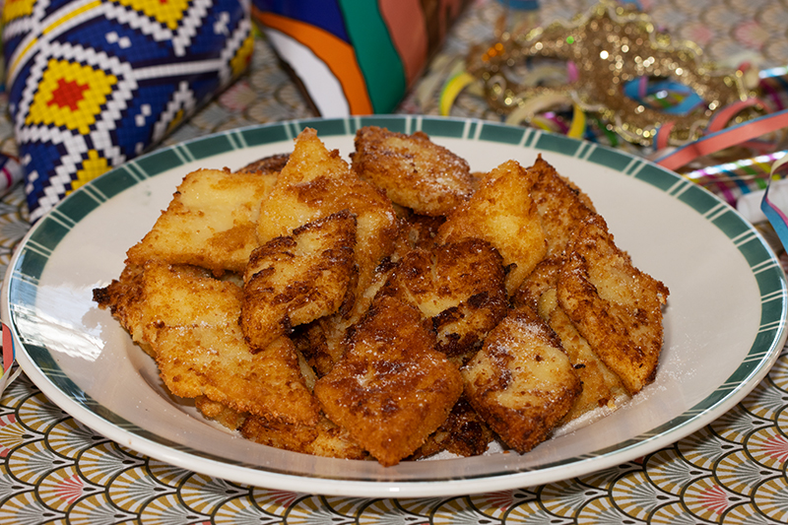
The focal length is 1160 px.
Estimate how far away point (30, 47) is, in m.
0.562
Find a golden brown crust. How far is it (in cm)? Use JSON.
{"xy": [218, 348], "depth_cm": 39.7}
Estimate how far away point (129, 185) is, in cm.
47.9
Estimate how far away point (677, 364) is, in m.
0.410
